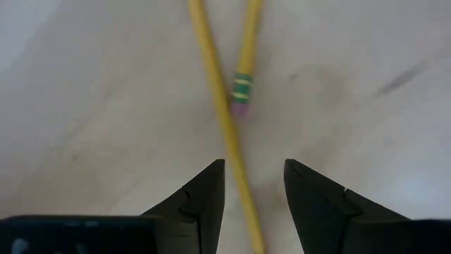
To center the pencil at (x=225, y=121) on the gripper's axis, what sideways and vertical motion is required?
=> 1.1 centimeters left and 1.8 centimeters up
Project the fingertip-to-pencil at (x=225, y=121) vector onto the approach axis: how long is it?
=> 1.9 centimeters
